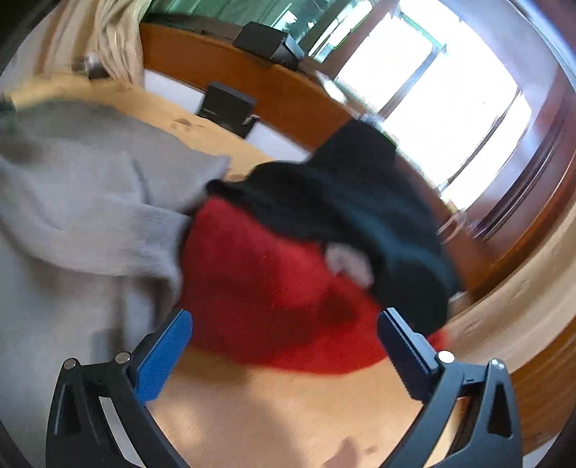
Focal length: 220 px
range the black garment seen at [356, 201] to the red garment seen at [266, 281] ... 132 millimetres.
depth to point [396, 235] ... 206 millimetres.
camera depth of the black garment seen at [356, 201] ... 214 millimetres.
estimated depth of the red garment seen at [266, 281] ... 139 millimetres.
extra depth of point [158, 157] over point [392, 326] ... 122 millimetres.
